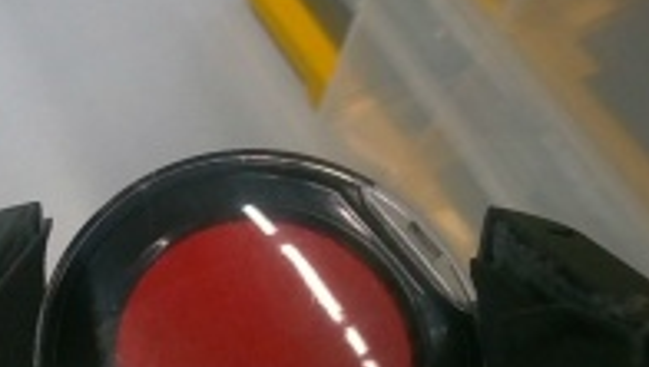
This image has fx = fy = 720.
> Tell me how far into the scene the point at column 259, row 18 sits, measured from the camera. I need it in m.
0.39
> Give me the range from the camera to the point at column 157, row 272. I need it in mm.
84
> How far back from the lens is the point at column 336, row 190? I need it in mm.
92
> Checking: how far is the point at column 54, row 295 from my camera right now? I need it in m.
0.08
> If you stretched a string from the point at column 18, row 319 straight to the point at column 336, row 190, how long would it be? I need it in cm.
4
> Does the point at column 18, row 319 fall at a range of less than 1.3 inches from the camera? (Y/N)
N
